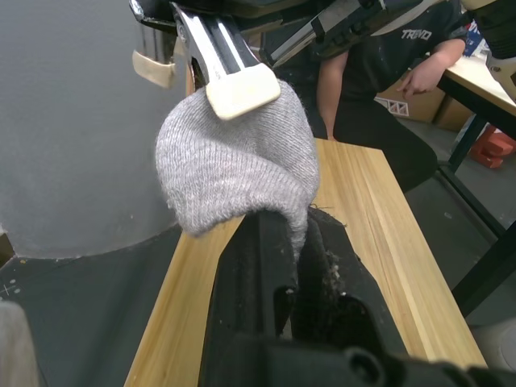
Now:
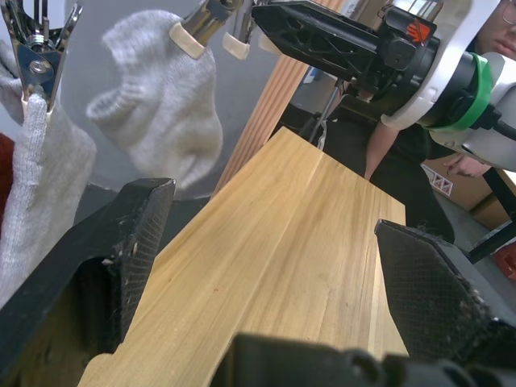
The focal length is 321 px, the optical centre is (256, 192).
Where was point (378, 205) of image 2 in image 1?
[356, 162]
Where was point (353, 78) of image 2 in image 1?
moved
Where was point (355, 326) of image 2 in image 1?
[394, 312]
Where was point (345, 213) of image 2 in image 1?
[328, 187]
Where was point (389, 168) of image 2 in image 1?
[346, 116]
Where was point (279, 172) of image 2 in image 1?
hidden
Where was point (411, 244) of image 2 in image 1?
on the gripper
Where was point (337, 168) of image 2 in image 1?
hidden
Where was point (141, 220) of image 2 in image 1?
on the gripper
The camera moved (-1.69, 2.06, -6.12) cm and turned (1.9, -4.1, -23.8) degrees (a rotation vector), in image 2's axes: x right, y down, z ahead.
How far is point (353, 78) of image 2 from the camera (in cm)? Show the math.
Same point in image 1: it moved, so can't triangulate
Depth by eye ~ 18.2 cm
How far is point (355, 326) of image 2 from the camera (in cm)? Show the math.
Same point in image 1: (394, 312)
Lens distortion: small
Without the rotation = (394, 312) rotated by (-1.9, 4.1, 23.8) degrees = (358, 380)
Disparity in y = 380 - 326 = 54 px
Pixels from centre = 380 - 192 = 188 px
Depth = (focal length * move down - pixels from centre * move ahead) / disparity = (321 * 2.06 - 188 * (-6.12)) / 54 = (661.26 - (-1150.56)) / 54 = 1811.82 / 54 = 33.6 cm
